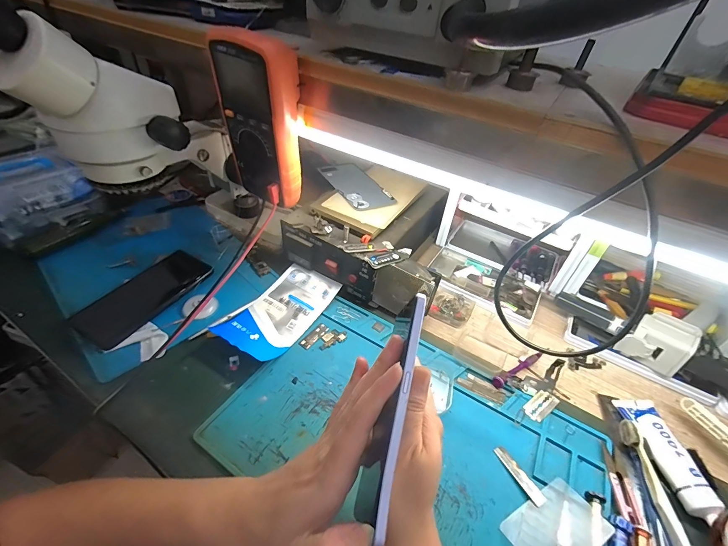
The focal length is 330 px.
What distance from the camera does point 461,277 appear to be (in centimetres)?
54.3

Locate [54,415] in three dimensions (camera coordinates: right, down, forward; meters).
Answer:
(-0.961, 0.444, 1.028)

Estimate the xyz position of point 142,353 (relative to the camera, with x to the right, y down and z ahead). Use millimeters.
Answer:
(-265, 96, 397)

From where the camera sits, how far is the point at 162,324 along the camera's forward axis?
1.410 ft

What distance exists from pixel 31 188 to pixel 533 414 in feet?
2.494

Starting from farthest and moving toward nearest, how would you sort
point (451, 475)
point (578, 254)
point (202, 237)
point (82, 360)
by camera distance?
1. point (202, 237)
2. point (578, 254)
3. point (82, 360)
4. point (451, 475)

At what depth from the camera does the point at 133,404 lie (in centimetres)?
36.0

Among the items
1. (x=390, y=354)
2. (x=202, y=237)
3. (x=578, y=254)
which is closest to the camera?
(x=390, y=354)

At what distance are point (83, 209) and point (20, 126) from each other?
0.343 meters

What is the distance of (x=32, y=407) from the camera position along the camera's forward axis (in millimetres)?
980

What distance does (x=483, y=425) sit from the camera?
36.7cm

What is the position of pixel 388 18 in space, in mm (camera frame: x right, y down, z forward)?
(21, -218, 283)

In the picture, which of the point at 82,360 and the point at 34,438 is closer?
the point at 82,360

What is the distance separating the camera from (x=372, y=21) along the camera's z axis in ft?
0.950

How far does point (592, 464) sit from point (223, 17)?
661 mm

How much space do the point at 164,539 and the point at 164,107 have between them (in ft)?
1.310

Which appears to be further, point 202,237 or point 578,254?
point 202,237

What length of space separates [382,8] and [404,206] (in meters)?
0.261

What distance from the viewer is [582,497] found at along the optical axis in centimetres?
31.9

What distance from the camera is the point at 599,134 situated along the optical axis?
0.800 ft

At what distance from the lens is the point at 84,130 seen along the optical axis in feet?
1.096

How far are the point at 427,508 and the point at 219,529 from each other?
14.3 cm
